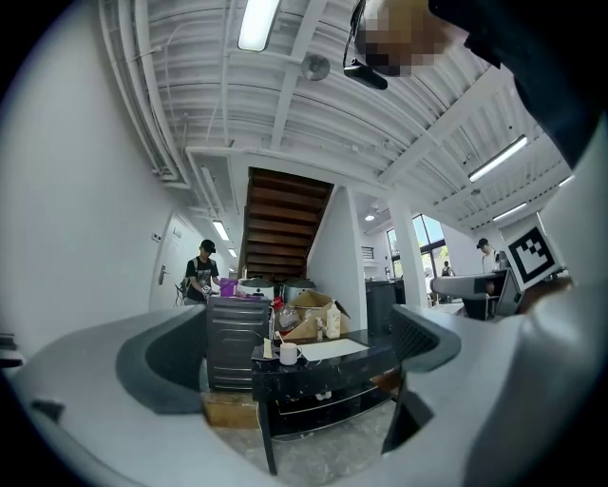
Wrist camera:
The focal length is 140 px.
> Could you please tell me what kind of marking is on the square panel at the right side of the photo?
It has a black-and-white blocky square pattern, like a fiducial marker.
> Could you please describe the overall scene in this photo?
This is a wide, fisheye view of a bright indoor space with white walls, exposed ceiling beams and a staircase at the back. In the middle there is a low table with a cup and assorted items on it, next to a stack of drawers. A few people can be seen around the room, and parts of the gripper frame the lower edge.
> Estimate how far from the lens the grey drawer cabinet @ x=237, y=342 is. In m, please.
0.93 m
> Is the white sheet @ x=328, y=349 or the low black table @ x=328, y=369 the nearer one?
the low black table
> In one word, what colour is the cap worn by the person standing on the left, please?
Black
